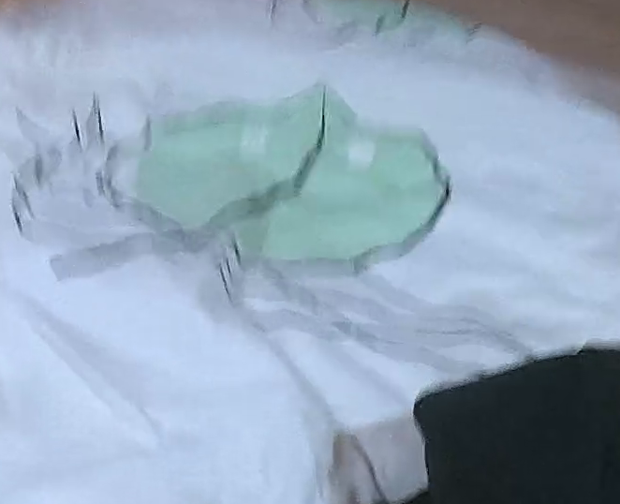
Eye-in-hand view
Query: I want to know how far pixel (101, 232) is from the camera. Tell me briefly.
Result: Somewhere near 35.1 centimetres.
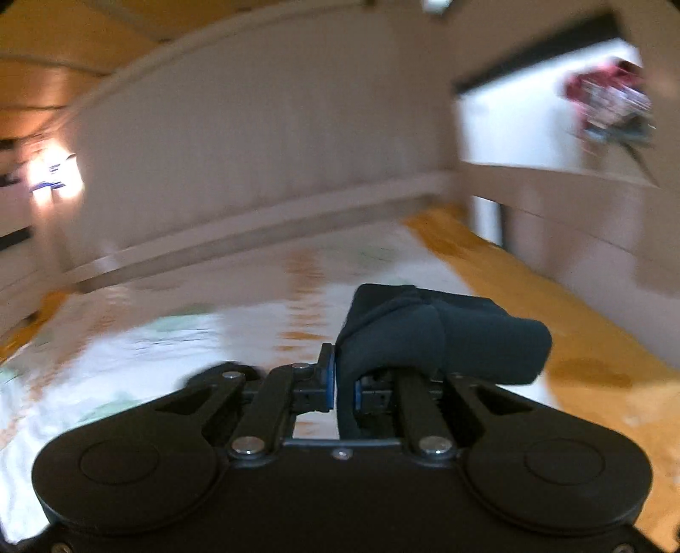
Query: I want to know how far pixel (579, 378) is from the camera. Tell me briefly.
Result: Somewhere near 31.9 centimetres.
